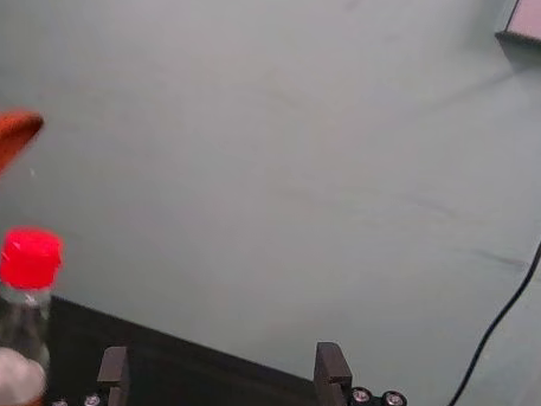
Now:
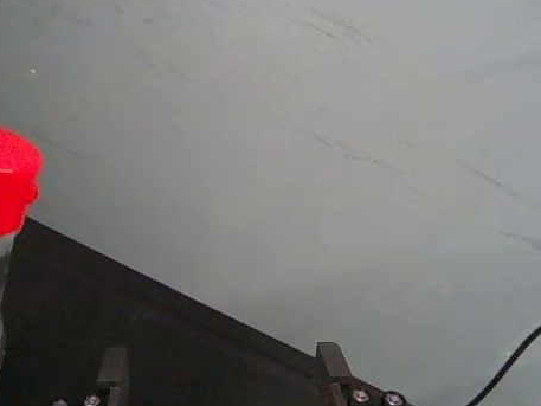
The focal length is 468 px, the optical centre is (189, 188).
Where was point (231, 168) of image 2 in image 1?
[212, 229]
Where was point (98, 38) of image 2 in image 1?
[85, 138]
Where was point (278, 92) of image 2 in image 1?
[241, 160]
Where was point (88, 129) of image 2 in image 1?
[86, 214]
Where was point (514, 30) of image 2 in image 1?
[419, 83]
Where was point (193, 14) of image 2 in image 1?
[160, 108]
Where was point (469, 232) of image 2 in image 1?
[425, 253]
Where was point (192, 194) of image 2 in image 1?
[183, 257]
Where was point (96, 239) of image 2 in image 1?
[105, 310]
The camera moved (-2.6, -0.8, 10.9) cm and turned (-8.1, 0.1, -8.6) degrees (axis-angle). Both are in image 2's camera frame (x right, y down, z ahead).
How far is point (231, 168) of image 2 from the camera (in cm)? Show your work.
Same point in image 1: (212, 229)
Lens distortion: small
Corrected for the turn = (212, 229) rotated by (8.1, -0.1, 8.6) degrees = (210, 166)
Shift in x = 210 − 231 = -21 px
Pixels from centre = 210 − 189 = 21 px
Depth = (focal length × move right − pixels from centre × move ahead) ÷ shift = (468 × (-2.6) − 21 × 10.9) ÷ (-21) = (-1216.8 − 228.9) ÷ (-21) = -1445.7 ÷ (-21) = 68.8 cm
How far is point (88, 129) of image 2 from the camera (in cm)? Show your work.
Same point in image 1: (86, 214)
Lens distortion: small
Corrected for the turn = (86, 214) rotated by (8.1, -0.1, 8.6) degrees = (87, 132)
Shift in y = 132 − 129 = 3 px, too small to triangulate
Depth ≈ 69.9 cm
